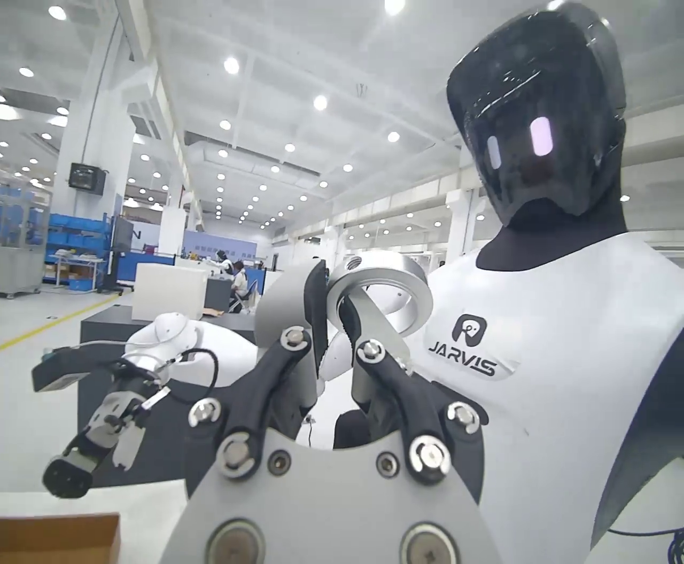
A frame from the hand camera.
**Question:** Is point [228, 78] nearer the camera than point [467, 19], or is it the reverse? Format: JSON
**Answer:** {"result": "point [467, 19]"}

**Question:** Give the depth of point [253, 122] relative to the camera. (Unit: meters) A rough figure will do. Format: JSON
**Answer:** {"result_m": 5.8}

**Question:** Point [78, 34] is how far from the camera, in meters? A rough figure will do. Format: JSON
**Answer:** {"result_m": 3.7}

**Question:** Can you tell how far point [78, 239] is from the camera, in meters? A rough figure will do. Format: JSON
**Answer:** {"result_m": 4.8}

